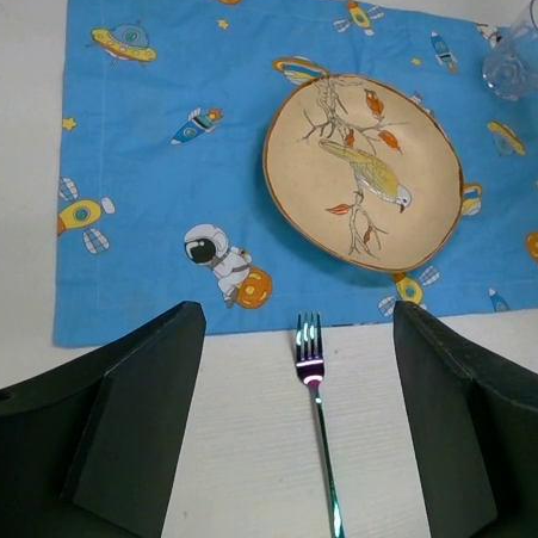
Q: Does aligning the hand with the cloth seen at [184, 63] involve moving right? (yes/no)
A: No.
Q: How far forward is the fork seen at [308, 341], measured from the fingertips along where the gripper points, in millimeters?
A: 107 millimeters.
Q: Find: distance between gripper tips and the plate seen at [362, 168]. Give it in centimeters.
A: 32 centimeters.
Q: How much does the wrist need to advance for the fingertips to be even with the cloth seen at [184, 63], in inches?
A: 13 inches.
